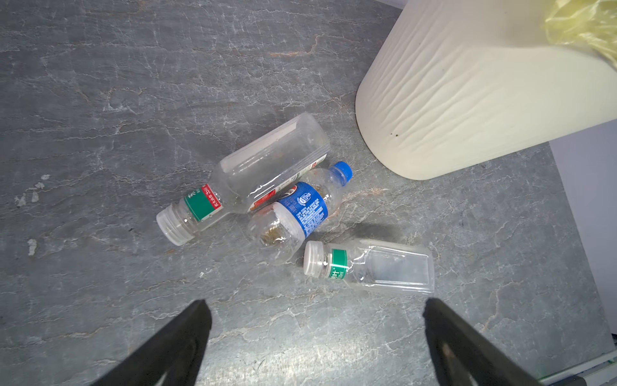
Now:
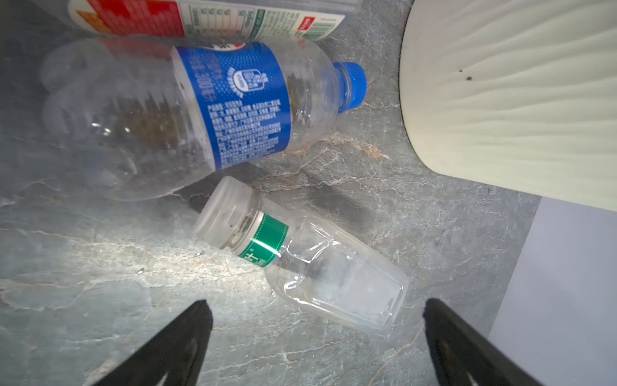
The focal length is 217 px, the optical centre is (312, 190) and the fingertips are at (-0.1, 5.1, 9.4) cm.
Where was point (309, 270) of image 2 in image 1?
[366, 267]
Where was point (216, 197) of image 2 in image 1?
[309, 252]
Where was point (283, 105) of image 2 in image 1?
[319, 199]
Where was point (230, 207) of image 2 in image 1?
[316, 256]
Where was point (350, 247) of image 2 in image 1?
[382, 246]
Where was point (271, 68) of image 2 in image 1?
[309, 189]
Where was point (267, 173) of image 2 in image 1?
[324, 232]
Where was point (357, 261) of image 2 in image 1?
[389, 252]
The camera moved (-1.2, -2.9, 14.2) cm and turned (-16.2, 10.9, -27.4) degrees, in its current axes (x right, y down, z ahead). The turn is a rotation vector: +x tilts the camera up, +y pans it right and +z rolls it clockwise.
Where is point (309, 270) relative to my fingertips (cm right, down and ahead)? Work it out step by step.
In image 1: (366, 267)
Lens distortion: small
With the camera's turn undone = (366, 267) rotated by (16.2, -10.9, 27.4) degrees = (299, 209)
Parallax in y = 209 - 270 = -61 px
Pixels from centre = 209 - 190 = 19 px
Depth = (focal length * move down - pixels from centre * move ahead) / parallax = (217 * (-2.9) - 19 * 14.2) / (-61) = (-629.3 - 269.8) / (-61) = -899.1 / (-61) = 14.7 cm
Right of the camera ~ -0.2 cm
Down from the camera ~ 5.1 cm
Offset = (right, down, depth) - fingertips = (-0.2, 5.1, 14.7) - (-0.1, 5.1, 9.4) = (-0.1, 0.0, 5.3) cm
Between the fingers? no
